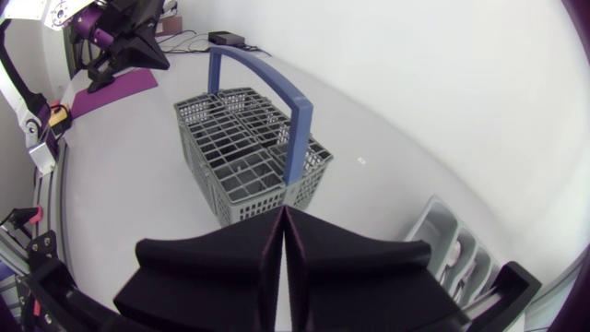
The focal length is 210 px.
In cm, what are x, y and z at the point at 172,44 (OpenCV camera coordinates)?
(-65.4, -63.7, 95.5)

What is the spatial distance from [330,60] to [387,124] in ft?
1.07

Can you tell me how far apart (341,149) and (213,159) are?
0.33m

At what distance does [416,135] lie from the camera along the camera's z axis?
1.951 ft

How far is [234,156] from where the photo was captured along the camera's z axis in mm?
240

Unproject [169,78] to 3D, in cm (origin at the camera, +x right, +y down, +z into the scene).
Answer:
(-41.3, -27.0, 62.1)

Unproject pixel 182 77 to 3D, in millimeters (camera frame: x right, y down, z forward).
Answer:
(-366, -271, 634)

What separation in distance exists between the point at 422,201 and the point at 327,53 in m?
0.62

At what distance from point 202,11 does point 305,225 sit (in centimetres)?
186.6

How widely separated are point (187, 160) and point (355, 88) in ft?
2.02

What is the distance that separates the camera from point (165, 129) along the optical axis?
0.43 m

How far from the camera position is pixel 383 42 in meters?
0.56

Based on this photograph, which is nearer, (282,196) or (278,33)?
(282,196)

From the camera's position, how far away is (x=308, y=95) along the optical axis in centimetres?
67.2

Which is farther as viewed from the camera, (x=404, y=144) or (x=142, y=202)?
(x=404, y=144)

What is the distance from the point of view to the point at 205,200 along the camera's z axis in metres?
0.32

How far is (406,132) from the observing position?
0.62m

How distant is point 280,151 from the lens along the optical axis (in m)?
0.26

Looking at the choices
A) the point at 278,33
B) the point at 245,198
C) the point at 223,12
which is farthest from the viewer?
the point at 223,12

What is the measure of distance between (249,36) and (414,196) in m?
1.10

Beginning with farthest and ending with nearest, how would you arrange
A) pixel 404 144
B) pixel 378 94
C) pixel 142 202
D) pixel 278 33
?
1. pixel 278 33
2. pixel 378 94
3. pixel 404 144
4. pixel 142 202

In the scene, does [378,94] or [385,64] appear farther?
[378,94]

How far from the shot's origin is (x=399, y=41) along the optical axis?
513 mm
